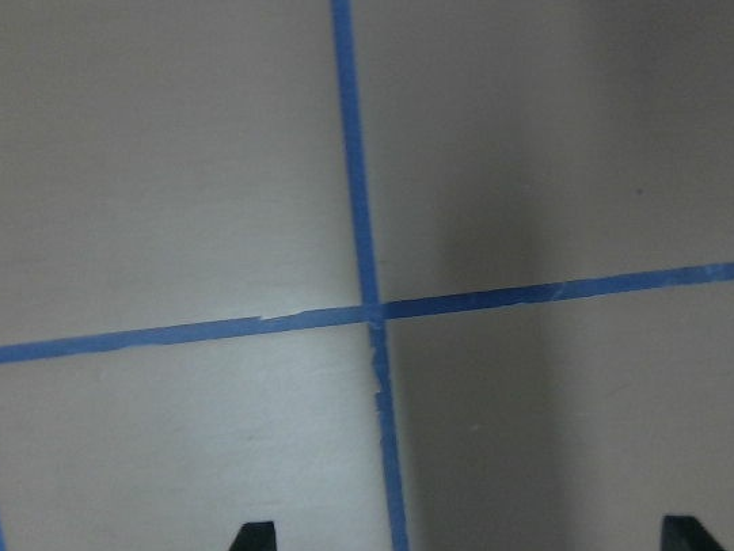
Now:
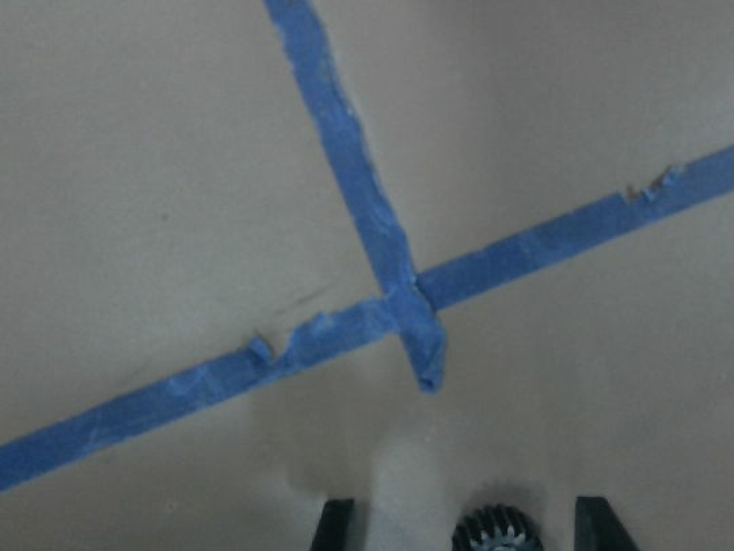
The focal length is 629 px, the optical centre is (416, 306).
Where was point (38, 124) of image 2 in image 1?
[702, 156]
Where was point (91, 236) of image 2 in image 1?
[701, 202]
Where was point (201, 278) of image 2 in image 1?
[733, 229]
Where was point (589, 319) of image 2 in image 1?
out of view
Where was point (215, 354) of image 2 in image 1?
[726, 261]
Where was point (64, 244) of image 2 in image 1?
[690, 202]
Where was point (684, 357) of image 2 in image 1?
out of view
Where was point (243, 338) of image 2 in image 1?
out of view
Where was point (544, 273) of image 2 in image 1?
out of view
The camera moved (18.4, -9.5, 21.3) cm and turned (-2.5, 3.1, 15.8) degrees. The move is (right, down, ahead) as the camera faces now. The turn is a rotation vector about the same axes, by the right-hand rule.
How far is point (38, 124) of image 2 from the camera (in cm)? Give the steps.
In image 1: (702, 156)
Lens distortion: small
With the camera's turn undone = (702, 156) rotated by (2.5, -3.1, -15.8) degrees = (611, 63)
Parallax in x = 611 − 38 = 573 px
Pixels from centre = 611 − 416 = 195 px
Depth = (focal length × move right − pixels from centre × move ahead) ÷ parallax = (629 × 18.4 − 195 × 21.3) ÷ 573 = (11573.6 − 4153.5) ÷ 573 = 7420.1 ÷ 573 = 12.9 cm
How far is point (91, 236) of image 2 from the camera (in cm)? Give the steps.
In image 1: (701, 202)
Lens distortion: small
With the camera's turn undone = (701, 202) rotated by (2.5, -3.1, -15.8) degrees = (622, 108)
Parallax in x = 622 − 91 = 531 px
Pixels from centre = 622 − 416 = 206 px
Depth = (focal length × move right − pixels from centre × move ahead) ÷ parallax = (629 × 18.4 − 206 × 21.3) ÷ 531 = (11573.6 − 4387.8) ÷ 531 = 7185.8 ÷ 531 = 13.5 cm
